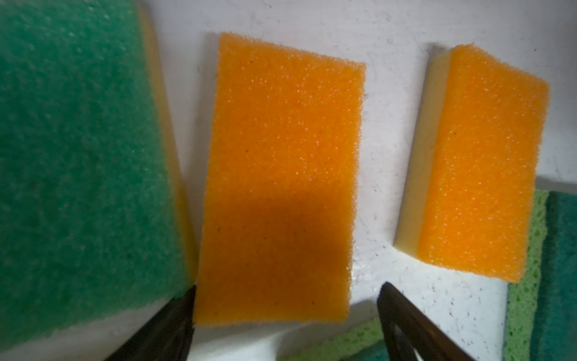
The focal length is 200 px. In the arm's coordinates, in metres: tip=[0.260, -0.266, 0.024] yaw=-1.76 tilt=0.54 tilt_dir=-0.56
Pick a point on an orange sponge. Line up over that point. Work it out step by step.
Orange sponge: at (275, 263)
Where the gripper would land: (285, 293)
Error right in the picture ≈ -0.006 m
Error up in the picture ≈ 0.013 m
Picture right, in the arm's axes = (cos(yaw), sin(yaw)) = (cos(-1.76), sin(-1.76)) = (-0.188, -0.982)
Picture up, in the arm's axes = (-sin(yaw), cos(yaw)) = (0.982, -0.188)
Move = error right · picture right + error up · picture up = -0.006 · (-0.188, -0.982) + 0.013 · (0.982, -0.188) = (0.014, 0.003) m
Goal = tip + move = (0.260, -0.266) + (0.014, 0.003) = (0.274, -0.263) m
Length of the move = √(0.014² + 0.003²) = 0.014 m
Lined up before the move (within 0.02 m)? 0.014 < 0.02, so yes
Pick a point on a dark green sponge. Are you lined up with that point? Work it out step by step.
Dark green sponge: at (93, 253)
Where the gripper would land: (285, 293)
Error right in the picture ≈ -0.075 m
Error up in the picture ≈ 0.022 m
Picture right, in the arm's axes = (cos(yaw), sin(yaw)) = (cos(-1.76), sin(-1.76)) = (-0.188, -0.982)
Picture up, in the arm's axes = (-sin(yaw), cos(yaw)) = (0.982, -0.188)
Move = error right · picture right + error up · picture up = -0.075 · (-0.188, -0.982) + 0.022 · (0.982, -0.188) = (0.036, 0.070) m
Goal = tip + move = (0.260, -0.266) + (0.036, 0.070) = (0.296, -0.196) m
Length of the move = √(0.036² + 0.070²) = 0.079 m
Lined up (within 0.02 m)? 0.079 ≥ 0.02, so no
